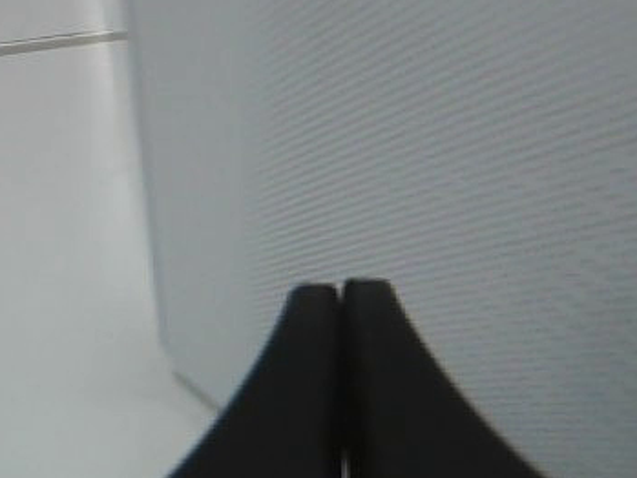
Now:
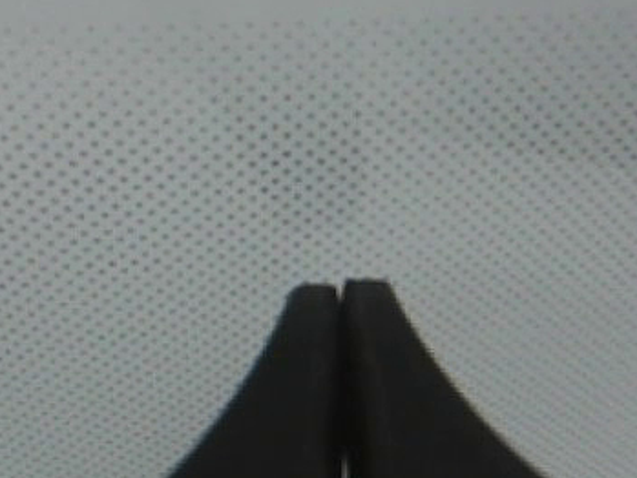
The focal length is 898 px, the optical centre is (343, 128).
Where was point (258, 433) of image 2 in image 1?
on the gripper
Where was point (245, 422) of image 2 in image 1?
on the gripper
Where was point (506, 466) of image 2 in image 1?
on the gripper
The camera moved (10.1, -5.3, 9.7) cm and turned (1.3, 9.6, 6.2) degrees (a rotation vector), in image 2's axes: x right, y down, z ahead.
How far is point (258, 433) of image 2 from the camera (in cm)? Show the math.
Same point in image 1: it moves with the camera, so can't triangulate
Estimated depth ≈ 8.2 cm
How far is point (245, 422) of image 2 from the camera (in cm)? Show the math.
Same point in image 1: it moves with the camera, so can't triangulate
Estimated depth ≈ 8.4 cm
